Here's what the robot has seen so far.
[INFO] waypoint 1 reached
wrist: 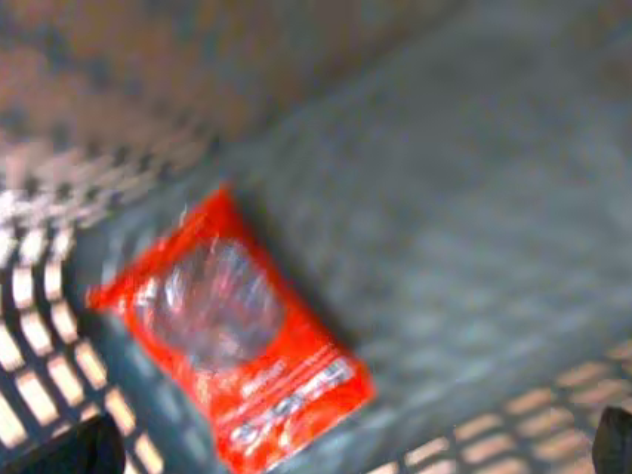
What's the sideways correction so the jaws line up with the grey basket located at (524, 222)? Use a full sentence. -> The left/right gap between the gripper fingers and the grey basket located at (524, 222) measures 10.2 cm right.
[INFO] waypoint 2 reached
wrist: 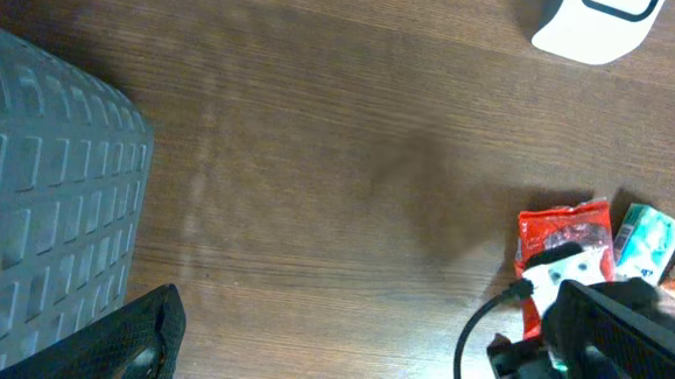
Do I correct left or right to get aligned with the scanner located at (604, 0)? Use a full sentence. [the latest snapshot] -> With the gripper as reference, the scanner located at (604, 0) sits to the right.
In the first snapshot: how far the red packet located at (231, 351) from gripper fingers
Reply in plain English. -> Distance from the fingertips to the red packet located at (231, 351): 22.8 cm.
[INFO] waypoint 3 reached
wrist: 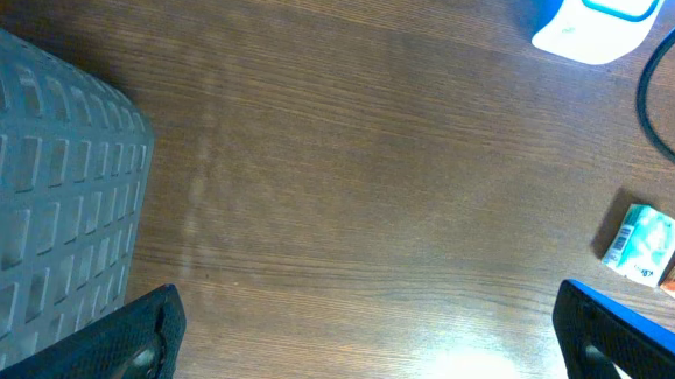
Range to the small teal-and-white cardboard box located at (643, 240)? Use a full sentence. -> The small teal-and-white cardboard box located at (643, 240) lies at roughly 39.8 cm from the camera.
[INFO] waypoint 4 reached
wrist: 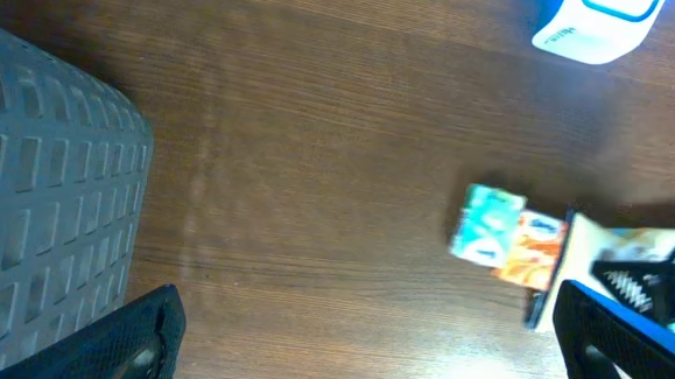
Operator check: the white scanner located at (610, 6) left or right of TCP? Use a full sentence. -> For alignment with the white scanner located at (610, 6), the direction of travel is right.
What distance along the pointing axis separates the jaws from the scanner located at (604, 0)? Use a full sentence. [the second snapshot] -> Looking down the gripper's axis, the fingertips are behind the scanner located at (604, 0) by 29.8 cm.
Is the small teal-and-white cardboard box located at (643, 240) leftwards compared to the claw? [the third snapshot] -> No.
